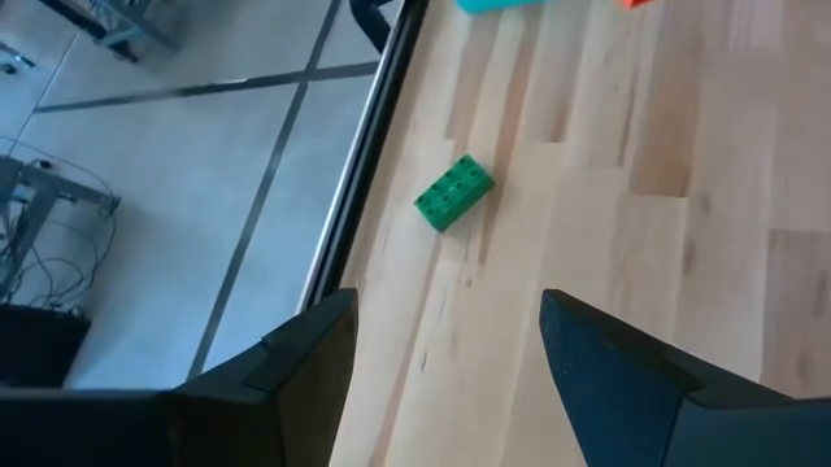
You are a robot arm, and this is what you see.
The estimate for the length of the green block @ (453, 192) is 6 centimetres.
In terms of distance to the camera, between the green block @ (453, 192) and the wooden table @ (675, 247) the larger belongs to the green block.
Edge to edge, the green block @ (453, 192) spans 4 centimetres.
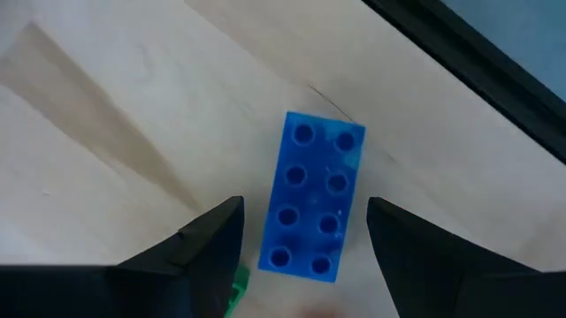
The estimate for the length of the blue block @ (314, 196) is 6 centimetres.
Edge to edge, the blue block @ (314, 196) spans 3 centimetres.
